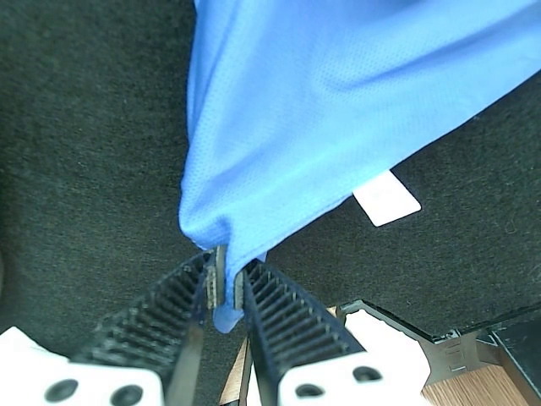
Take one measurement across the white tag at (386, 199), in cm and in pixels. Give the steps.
True span: about 2.3 cm
Opposite edges: (365, 212), (406, 188)
Span in pixels = sqrt((406 - 365)^2 + (212 - 188)^2) = 48 px
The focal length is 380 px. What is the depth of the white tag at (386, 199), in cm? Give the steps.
Distance from the camera = focal length * true span / span in pixels = 380 * 2.3 / 48 = 18.2 cm
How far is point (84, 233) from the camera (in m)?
0.186
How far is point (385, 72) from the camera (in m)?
0.140
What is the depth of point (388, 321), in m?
0.243
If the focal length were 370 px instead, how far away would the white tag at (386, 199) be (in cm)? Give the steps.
Distance from the camera = focal length * true span / span in pixels = 370 * 2.3 / 48 = 17.7 cm
